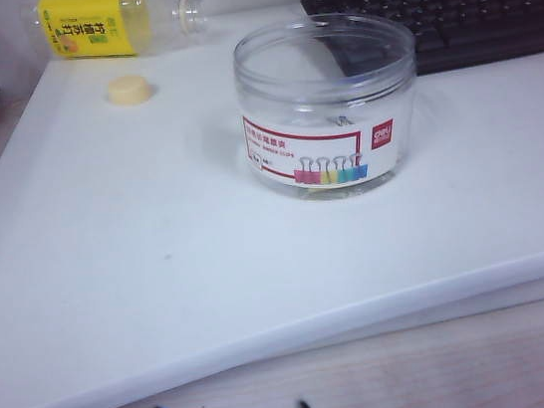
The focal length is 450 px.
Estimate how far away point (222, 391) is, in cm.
23.9
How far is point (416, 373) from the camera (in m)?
0.235
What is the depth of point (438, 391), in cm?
22.7
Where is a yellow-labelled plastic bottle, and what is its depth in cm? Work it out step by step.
Location: (76, 27)
Opposite edges: (26, 27), (203, 27)
Apparent size = 203 - 26 = 177 px
True size ≈ 17.6 cm
Distance = focal length * true size / apparent size = 450 * 17.6 / 177 = 44.7 cm
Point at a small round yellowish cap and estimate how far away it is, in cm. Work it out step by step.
Location: (130, 89)
Opposite edges: (108, 92), (150, 87)
Apparent size = sqrt((150 - 108)^2 + (92 - 87)^2) = 42 px
True size ≈ 3.4 cm
Distance = focal length * true size / apparent size = 450 * 3.4 / 42 = 36.4 cm
